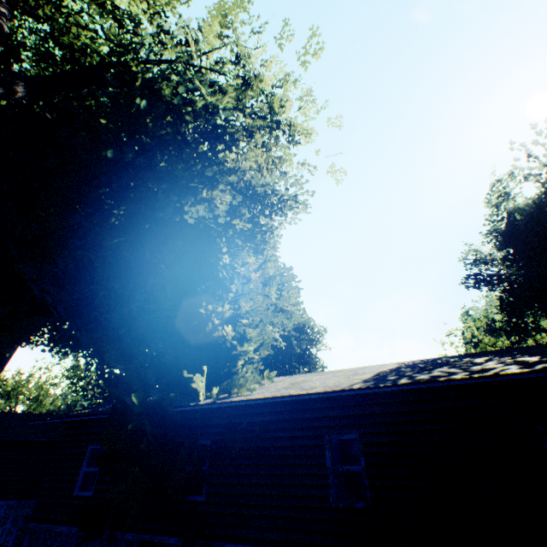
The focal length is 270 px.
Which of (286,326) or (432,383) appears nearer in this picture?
(432,383)

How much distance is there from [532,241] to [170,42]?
2570 centimetres

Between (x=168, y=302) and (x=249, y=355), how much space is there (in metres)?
4.26

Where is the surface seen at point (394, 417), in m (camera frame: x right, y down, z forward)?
(3.32, 3.96, 7.51)

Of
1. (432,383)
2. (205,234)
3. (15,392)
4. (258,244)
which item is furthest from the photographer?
(15,392)

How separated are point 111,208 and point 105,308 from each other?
3.92 metres

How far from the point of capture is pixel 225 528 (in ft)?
25.6

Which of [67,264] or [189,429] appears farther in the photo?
[67,264]

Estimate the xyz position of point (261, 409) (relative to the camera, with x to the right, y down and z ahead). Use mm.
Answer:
(-386, 4556, 9141)

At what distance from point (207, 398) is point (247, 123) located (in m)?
9.84

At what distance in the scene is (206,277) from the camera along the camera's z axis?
39.7ft

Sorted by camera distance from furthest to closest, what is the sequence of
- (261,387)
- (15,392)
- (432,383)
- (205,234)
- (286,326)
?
(15,392), (286,326), (205,234), (261,387), (432,383)

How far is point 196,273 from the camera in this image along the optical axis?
1212 cm

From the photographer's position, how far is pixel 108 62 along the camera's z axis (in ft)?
23.5

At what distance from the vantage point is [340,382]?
8.61m

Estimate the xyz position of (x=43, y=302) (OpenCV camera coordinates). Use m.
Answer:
(-10.47, 1.34, 12.44)

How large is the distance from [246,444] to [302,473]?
1.88m

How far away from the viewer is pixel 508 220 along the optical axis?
2445 cm

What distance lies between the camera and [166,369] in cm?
1122

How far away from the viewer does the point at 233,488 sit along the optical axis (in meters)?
8.25

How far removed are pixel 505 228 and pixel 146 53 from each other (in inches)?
1232

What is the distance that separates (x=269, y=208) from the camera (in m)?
16.1

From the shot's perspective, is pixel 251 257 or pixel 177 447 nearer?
pixel 177 447
